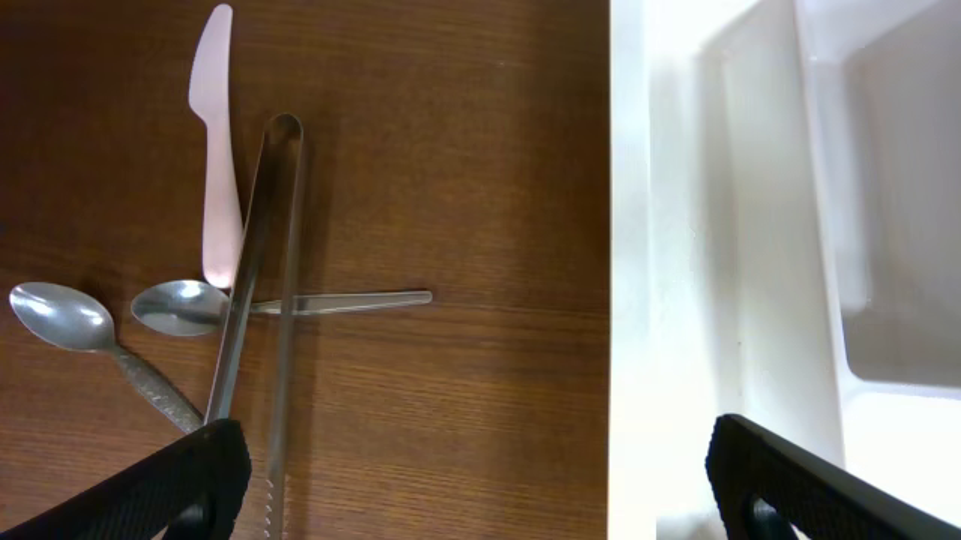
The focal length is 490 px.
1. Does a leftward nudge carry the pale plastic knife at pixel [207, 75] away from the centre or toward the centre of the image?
away from the centre
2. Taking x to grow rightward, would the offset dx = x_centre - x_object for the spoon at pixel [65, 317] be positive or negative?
positive
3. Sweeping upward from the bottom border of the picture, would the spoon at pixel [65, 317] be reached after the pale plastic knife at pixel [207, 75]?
no
